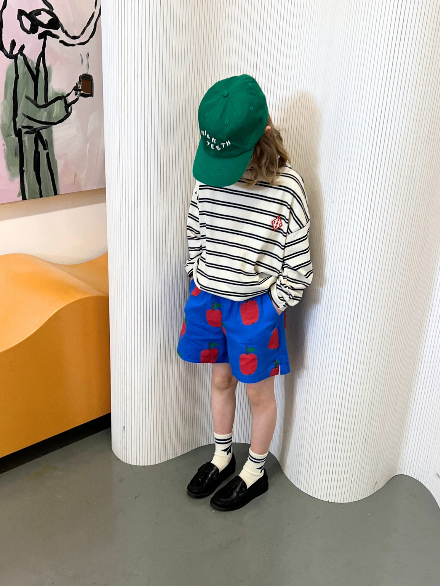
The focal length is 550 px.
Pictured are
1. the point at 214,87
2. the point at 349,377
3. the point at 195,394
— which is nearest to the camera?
the point at 214,87

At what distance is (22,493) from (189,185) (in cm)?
120

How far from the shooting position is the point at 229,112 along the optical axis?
1417 mm

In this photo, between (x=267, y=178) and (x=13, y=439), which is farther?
(x=13, y=439)

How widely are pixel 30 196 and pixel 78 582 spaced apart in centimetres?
132

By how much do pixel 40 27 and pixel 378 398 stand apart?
170 centimetres

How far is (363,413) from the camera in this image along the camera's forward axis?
1.84m

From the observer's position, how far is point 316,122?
1676 millimetres

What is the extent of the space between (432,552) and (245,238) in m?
1.16

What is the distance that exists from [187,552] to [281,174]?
3.87 feet

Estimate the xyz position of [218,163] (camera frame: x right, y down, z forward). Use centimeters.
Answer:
(0, -35, 150)

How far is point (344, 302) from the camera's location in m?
1.71

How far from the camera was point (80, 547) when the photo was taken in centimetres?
171

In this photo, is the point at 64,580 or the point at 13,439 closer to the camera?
the point at 64,580

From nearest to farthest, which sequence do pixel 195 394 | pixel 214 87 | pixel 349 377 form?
pixel 214 87
pixel 349 377
pixel 195 394

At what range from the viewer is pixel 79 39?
2011 millimetres

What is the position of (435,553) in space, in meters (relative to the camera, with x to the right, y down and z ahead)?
(0.68, 0.82, 1.75)

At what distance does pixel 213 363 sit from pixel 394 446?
0.74 m

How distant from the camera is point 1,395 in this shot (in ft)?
6.09

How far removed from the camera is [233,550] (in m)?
1.72

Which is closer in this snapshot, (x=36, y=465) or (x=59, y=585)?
(x=59, y=585)

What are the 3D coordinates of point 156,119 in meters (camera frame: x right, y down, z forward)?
(-0.19, -0.52, 1.67)

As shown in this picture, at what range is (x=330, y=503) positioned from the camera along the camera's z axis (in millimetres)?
1934
